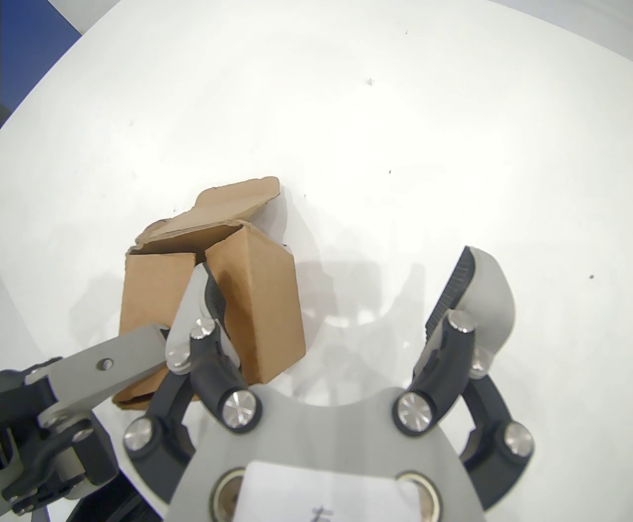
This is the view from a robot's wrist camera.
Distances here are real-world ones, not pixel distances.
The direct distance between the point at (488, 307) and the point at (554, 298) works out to 149 millimetres.
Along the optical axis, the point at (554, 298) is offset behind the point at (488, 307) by 94 millimetres.
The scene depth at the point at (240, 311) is 117 millimetres.
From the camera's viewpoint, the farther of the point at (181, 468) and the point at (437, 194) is the point at (437, 194).
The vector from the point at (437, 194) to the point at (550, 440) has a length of 191 millimetres.
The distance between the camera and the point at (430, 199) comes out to 199 millimetres.
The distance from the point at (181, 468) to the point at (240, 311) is 66 millimetres.
